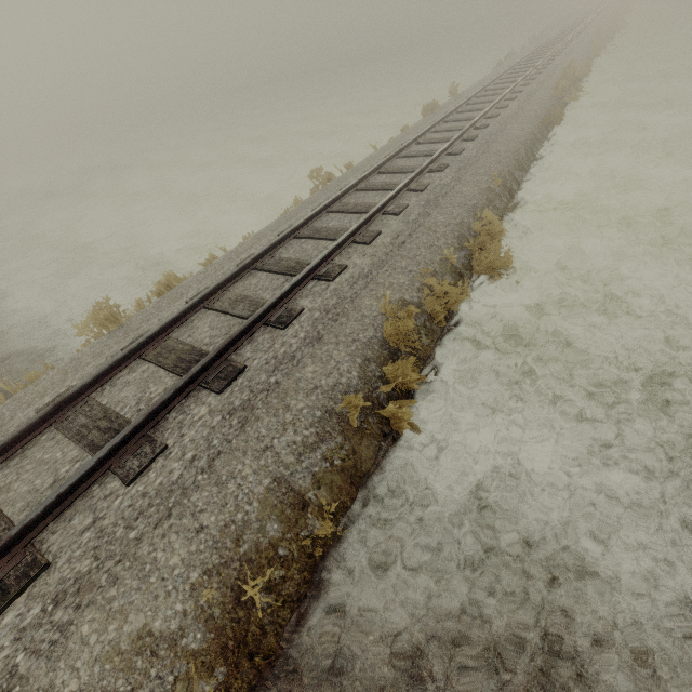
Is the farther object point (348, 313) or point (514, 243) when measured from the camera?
point (514, 243)

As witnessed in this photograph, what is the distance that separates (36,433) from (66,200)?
74.9 feet

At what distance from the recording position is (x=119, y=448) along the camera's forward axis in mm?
4102

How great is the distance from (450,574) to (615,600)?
139cm

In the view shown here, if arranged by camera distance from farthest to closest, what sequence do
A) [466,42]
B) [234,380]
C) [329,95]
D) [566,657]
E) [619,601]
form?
1. [466,42]
2. [329,95]
3. [234,380]
4. [619,601]
5. [566,657]

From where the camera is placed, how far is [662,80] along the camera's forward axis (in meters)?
17.1

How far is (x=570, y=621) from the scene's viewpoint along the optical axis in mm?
2969

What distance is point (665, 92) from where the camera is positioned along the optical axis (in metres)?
15.5

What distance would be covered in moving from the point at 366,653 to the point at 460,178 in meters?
9.87

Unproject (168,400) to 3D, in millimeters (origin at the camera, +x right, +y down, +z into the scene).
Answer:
(-2315, 711, 4504)

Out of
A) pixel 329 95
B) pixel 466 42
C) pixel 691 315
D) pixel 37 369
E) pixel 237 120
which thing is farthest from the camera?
pixel 466 42

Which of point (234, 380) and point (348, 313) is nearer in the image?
point (234, 380)

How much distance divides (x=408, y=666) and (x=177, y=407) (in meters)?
3.74

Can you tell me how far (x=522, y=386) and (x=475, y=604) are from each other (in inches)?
113

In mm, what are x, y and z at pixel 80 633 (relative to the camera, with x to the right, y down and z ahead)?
(-2288, 2474, 2982)

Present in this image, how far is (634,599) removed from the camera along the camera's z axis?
301 centimetres

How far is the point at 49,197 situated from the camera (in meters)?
22.5

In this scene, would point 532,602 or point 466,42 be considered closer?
point 532,602

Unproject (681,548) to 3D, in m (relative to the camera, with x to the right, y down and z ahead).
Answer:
(3.13, 1.89, 3.23)

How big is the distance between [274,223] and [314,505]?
7.80 metres

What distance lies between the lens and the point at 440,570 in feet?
11.2

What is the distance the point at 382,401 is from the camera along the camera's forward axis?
15.3ft
